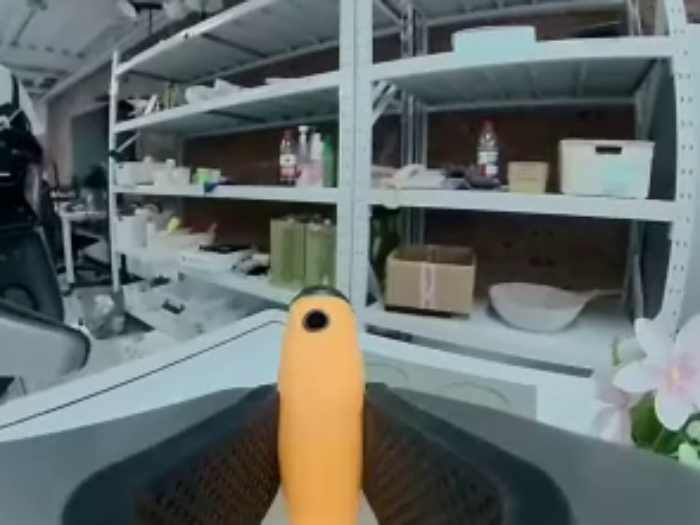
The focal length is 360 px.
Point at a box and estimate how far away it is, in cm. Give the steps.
Position in the image: (425, 279)
Opposite edges: (387, 276), (472, 282)
Size in the image = √((472 − 387)² + (282 − 276)²) = 85 px
True size ≈ 27.1 cm
Depth = focal length × true size ÷ size in the image = 360 × 27.1 ÷ 85 = 114.8 cm
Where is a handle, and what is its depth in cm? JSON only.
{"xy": [321, 381], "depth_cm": 10.0}
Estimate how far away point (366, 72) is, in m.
1.176
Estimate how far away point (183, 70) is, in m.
2.368
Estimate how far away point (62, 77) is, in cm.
442.6
